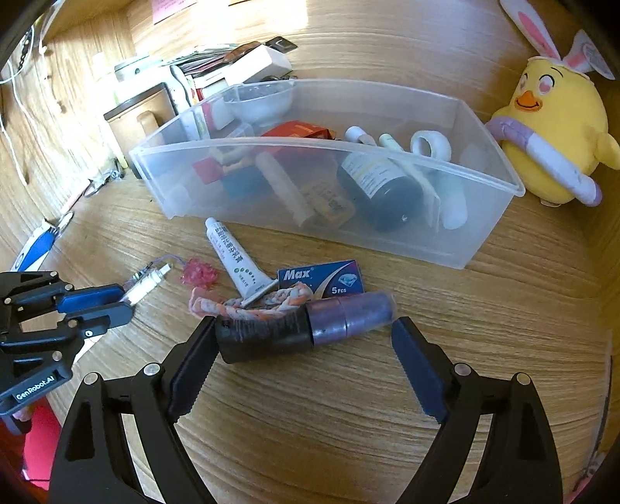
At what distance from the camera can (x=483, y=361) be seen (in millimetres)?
98

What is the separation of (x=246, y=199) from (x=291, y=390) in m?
0.119

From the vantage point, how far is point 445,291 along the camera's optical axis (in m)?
0.129

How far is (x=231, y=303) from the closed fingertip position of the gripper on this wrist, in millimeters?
47

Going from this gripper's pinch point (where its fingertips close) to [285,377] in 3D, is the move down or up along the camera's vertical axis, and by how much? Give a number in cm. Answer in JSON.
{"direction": "down", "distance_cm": 2.5}

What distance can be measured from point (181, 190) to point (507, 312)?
0.250 meters

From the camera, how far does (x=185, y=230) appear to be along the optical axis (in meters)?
0.186

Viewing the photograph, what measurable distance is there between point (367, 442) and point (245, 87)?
331mm

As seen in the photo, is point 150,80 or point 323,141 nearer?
point 323,141

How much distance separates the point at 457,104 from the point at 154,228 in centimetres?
31.5

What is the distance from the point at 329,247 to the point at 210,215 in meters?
0.101

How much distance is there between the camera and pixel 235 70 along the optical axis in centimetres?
23.6

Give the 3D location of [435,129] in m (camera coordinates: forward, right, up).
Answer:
(0.194, 0.133, 0.130)

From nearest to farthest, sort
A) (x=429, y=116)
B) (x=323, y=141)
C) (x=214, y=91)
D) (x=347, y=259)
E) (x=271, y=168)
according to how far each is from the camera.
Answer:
(x=323, y=141) → (x=271, y=168) → (x=347, y=259) → (x=429, y=116) → (x=214, y=91)

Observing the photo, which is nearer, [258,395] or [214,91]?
[258,395]

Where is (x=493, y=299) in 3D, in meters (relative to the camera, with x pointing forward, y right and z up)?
(0.119, 0.123, -0.028)

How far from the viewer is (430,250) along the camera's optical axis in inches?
5.26

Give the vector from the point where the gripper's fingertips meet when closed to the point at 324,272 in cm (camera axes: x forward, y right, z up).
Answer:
(0.9, 1.0, 2.7)

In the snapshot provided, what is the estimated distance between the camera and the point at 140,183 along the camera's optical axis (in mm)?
259

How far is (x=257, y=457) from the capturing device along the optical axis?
0.085m

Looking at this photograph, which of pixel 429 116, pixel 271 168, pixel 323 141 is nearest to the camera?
pixel 323 141

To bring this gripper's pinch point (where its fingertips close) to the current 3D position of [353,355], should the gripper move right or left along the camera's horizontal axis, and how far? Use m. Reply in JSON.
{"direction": "right", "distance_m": 0.024}

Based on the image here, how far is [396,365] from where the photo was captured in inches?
4.24

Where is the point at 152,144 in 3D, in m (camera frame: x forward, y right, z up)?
(0.153, -0.127, 0.093)

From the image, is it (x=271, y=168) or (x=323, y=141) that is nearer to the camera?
(x=323, y=141)

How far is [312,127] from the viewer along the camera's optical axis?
0.205 meters

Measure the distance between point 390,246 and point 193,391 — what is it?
0.133 m
